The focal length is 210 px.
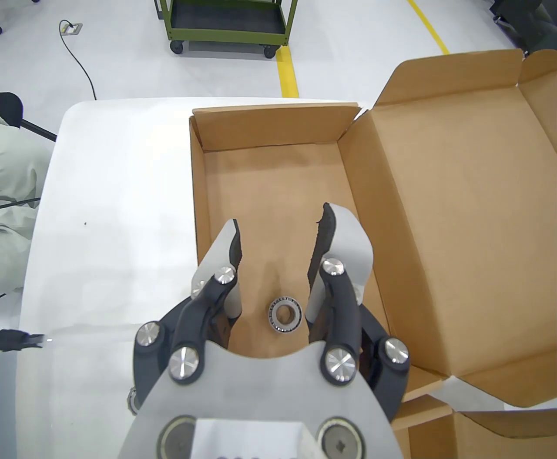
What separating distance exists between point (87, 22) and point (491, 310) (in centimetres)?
207.0

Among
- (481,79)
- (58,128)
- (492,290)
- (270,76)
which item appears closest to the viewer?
(492,290)

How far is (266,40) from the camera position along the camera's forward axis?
105.4 centimetres

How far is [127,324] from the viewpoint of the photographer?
220mm

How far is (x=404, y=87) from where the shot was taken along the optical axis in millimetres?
230

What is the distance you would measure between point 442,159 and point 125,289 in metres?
0.386

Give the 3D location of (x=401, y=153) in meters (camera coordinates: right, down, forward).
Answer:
(0.147, -0.078, 0.232)

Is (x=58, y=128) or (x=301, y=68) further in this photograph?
(x=301, y=68)

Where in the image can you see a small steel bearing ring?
(286, 315)

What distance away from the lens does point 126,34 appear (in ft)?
3.599

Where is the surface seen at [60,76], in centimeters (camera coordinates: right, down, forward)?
(-109.6, -75.0, 95.8)

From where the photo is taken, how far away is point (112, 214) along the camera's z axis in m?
0.253

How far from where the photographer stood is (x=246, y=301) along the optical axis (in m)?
0.235

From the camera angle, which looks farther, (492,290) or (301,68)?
(301,68)

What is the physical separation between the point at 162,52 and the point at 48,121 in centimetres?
67.0

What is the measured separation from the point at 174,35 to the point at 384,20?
150.7cm

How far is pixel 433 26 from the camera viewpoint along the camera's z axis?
1494 mm

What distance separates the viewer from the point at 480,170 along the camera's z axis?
0.697 feet
